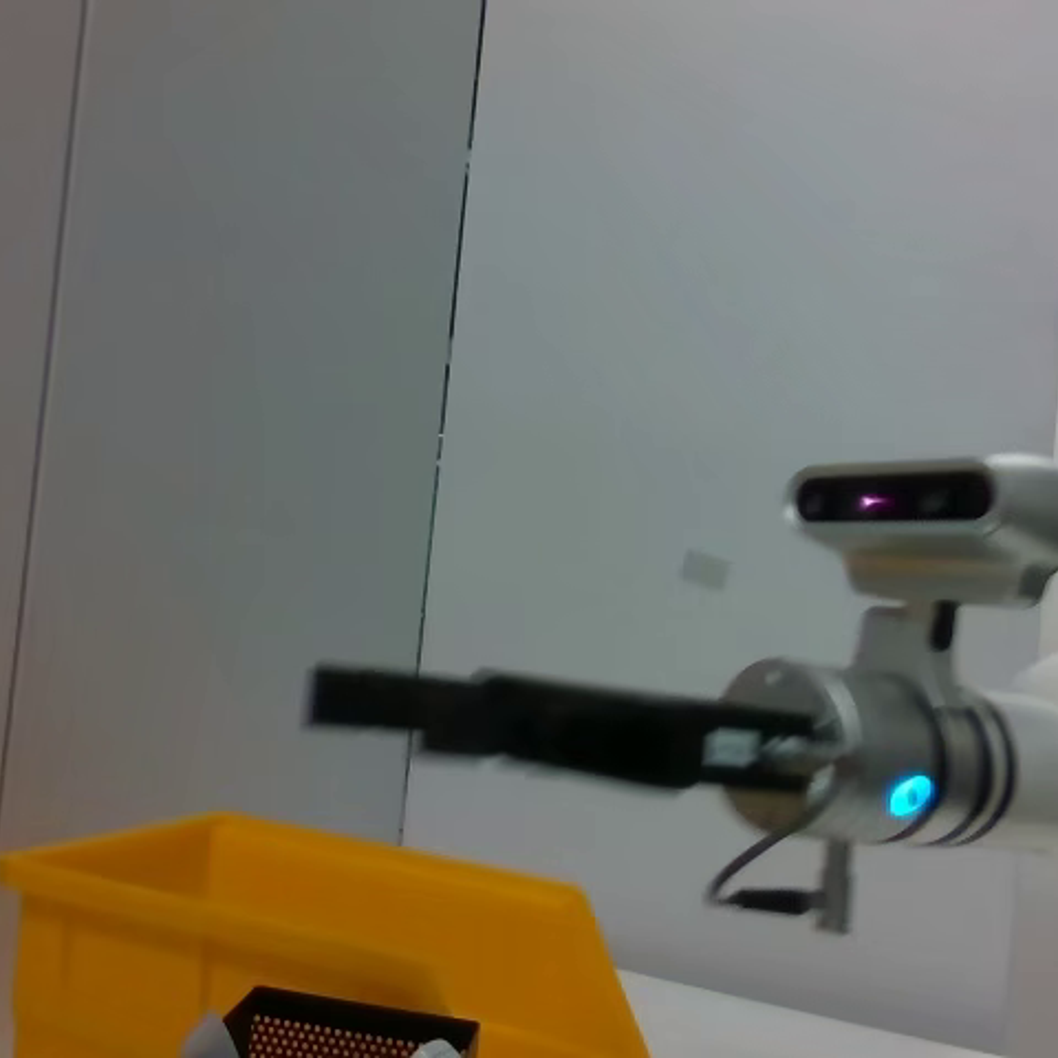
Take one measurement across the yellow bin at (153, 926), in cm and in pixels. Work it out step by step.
Real size ≈ 22.2 cm
Opposite edges: (20, 935), (598, 935)
Size in the image = 598 − 20 = 578 px
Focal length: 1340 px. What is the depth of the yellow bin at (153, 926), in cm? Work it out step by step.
Depth = focal length × real size ÷ size in the image = 1340 × 22.2 ÷ 578 = 51.5 cm
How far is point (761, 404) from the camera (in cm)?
89.6
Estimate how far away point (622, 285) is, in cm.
94.0
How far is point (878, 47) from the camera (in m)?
0.887
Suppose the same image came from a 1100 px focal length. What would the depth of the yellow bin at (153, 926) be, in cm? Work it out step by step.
Depth = focal length × real size ÷ size in the image = 1100 × 22.2 ÷ 578 = 42.2 cm
